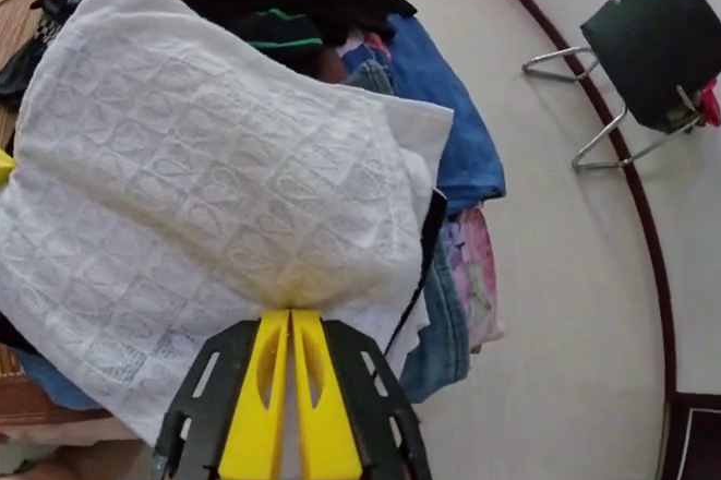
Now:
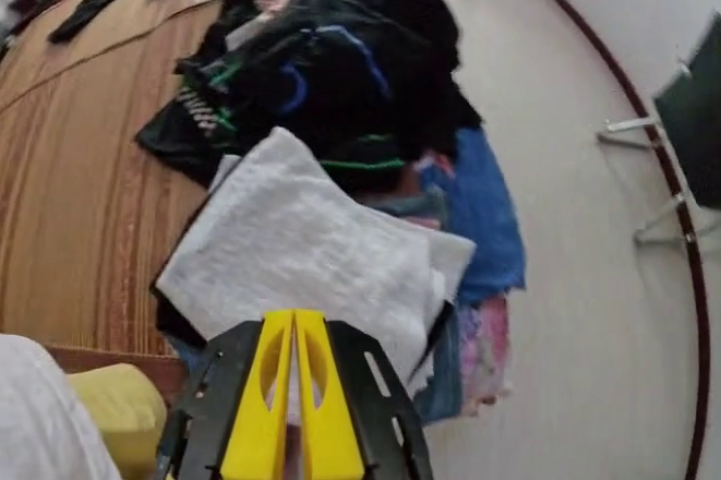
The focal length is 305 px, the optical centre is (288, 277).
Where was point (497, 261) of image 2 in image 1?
[470, 154]
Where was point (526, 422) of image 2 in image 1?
[499, 365]
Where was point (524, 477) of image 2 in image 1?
[507, 422]
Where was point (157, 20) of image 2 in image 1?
out of view
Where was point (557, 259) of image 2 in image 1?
hidden
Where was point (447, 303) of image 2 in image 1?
[436, 197]
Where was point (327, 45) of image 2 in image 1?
out of view
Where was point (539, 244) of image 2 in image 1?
hidden
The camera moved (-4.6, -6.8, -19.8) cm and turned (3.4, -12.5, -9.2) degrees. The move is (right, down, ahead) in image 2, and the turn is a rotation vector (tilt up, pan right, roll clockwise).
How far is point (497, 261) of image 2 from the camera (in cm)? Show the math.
Match in image 1: (470, 154)
Lens distortion: too large to triangulate
Depth by eye ~ 50.8 cm
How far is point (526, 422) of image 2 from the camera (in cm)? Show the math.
Match in image 1: (499, 365)
Lens distortion: too large to triangulate
Depth by eye ~ 107.4 cm
